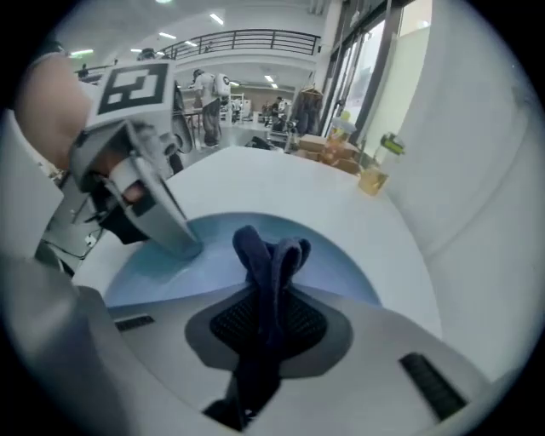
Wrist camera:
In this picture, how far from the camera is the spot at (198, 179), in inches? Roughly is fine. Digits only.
10
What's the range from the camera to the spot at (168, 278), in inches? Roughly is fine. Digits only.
4
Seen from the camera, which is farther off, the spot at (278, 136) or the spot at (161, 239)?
spot at (278, 136)
